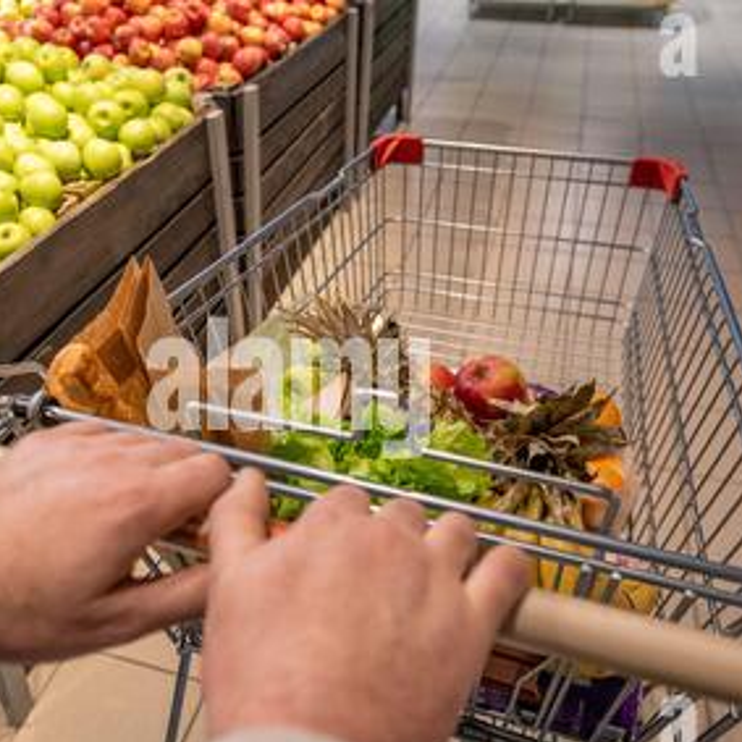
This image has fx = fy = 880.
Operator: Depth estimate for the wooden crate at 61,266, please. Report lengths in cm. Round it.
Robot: 113 cm
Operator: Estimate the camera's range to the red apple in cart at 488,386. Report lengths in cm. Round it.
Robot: 97 cm
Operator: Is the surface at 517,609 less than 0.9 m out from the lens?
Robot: yes
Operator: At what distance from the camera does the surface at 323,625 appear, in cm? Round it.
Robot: 42 cm
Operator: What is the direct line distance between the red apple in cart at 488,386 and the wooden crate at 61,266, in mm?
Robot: 560 mm
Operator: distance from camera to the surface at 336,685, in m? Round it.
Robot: 0.41 m
